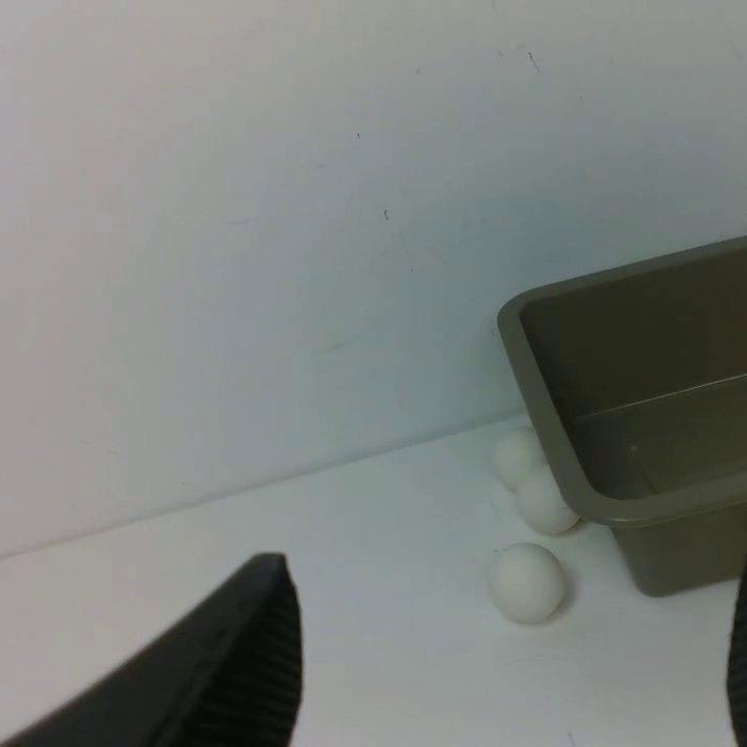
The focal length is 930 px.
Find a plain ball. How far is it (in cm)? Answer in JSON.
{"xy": [527, 579], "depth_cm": 50.6}
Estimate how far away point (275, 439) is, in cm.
64.0
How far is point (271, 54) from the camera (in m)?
0.50
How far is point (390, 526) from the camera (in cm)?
60.5
